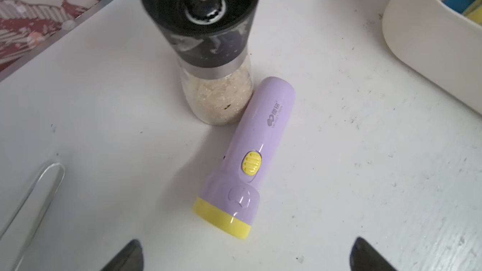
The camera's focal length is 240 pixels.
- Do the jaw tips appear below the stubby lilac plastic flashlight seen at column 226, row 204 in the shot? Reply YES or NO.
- YES
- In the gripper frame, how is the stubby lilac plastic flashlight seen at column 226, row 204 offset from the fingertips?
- left: 0.5 in, down: 1.6 in and forward: 2.3 in
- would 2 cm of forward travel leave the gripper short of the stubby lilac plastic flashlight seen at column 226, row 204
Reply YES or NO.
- YES
